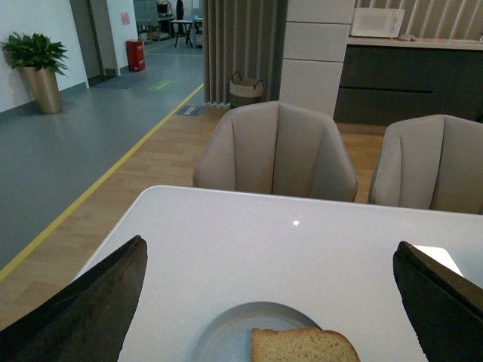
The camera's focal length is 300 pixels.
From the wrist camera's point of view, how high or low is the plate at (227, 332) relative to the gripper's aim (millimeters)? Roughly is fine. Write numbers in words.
down three hundred forty-four millimetres

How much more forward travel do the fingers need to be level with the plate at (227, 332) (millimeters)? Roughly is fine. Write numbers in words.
two hundred millimetres

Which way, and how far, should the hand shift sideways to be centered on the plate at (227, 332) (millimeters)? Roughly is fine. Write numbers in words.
left twenty-eight millimetres

